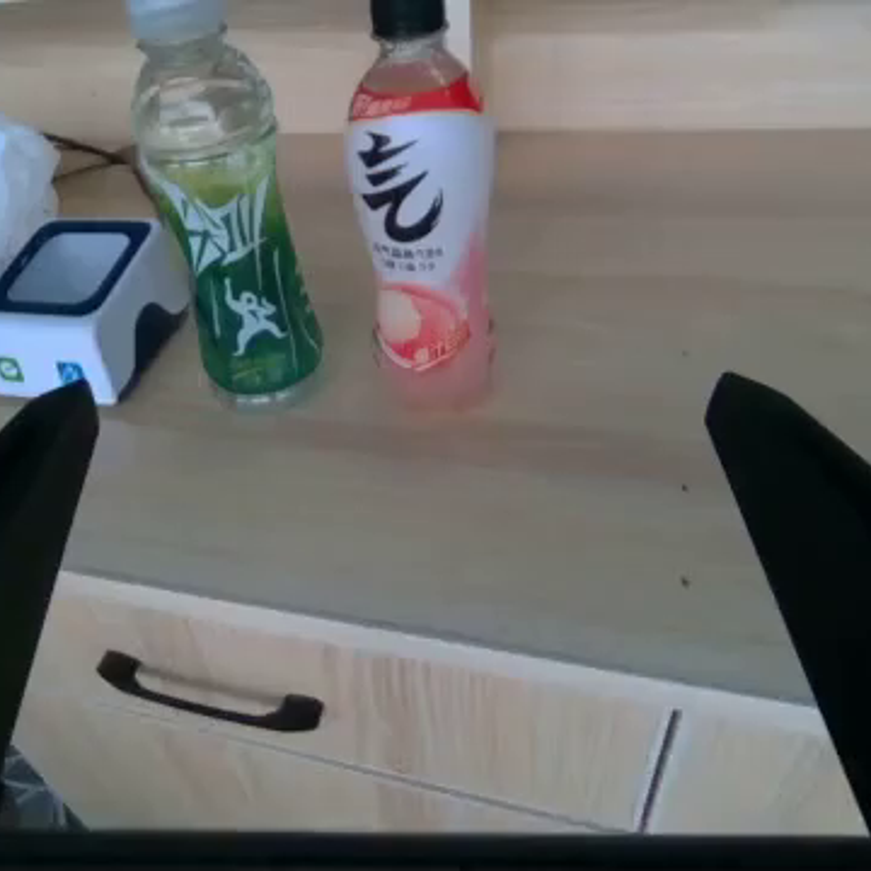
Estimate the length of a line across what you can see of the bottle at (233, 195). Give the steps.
Real span: about 5.8 cm
Edges: (159, 211), (278, 187)
Span in pixels = sqrt((278 - 159)^2 + (211 - 187)^2) = 121 px
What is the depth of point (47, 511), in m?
0.100
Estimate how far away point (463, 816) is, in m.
0.492
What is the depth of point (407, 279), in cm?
37.7
